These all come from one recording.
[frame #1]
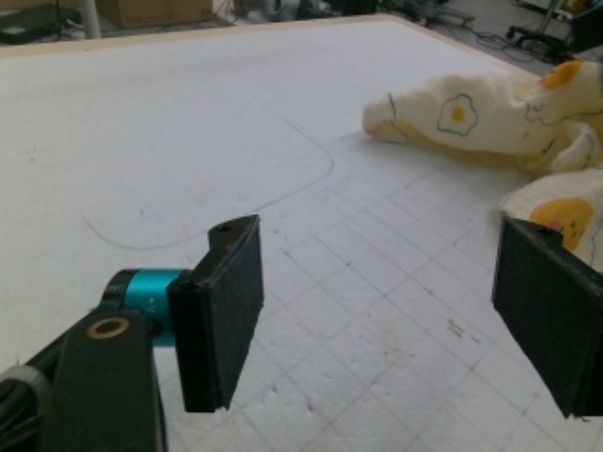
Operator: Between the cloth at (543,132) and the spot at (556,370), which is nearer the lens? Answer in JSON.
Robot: {"answer": "spot at (556,370)"}
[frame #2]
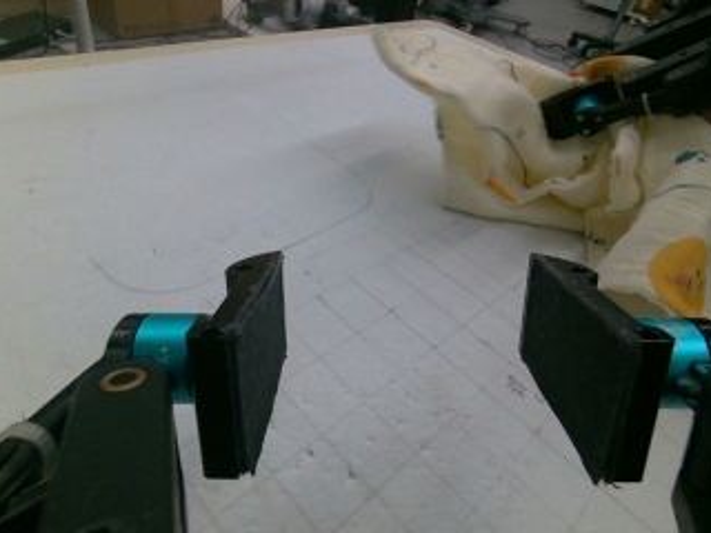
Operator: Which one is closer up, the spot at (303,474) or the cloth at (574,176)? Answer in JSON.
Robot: {"answer": "spot at (303,474)"}
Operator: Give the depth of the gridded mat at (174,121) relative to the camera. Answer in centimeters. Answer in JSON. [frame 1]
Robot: {"answer_cm": 27.2}
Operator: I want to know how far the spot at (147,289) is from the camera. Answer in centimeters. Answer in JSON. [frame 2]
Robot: {"answer_cm": 18.7}
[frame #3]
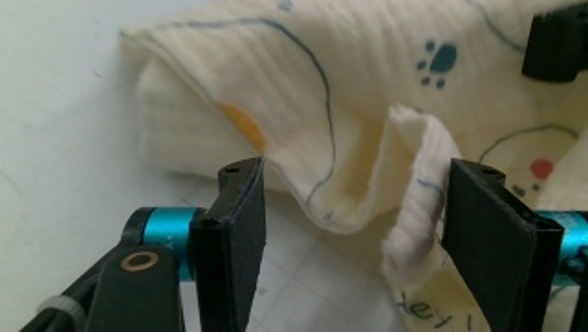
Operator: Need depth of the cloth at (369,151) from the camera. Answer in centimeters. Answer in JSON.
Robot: {"answer_cm": 11.8}
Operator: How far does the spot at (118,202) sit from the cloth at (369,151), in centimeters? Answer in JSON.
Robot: {"answer_cm": 8.6}
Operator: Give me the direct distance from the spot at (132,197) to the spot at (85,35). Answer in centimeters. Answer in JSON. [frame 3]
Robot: {"answer_cm": 9.5}
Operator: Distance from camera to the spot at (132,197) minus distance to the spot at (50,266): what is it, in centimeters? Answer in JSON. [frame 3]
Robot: {"answer_cm": 2.1}
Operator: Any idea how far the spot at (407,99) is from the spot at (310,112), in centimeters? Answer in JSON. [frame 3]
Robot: {"answer_cm": 3.2}
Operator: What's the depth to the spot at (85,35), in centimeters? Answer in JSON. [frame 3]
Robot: {"answer_cm": 18.9}
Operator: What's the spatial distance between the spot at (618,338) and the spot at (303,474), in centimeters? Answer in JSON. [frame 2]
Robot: {"answer_cm": 10.4}
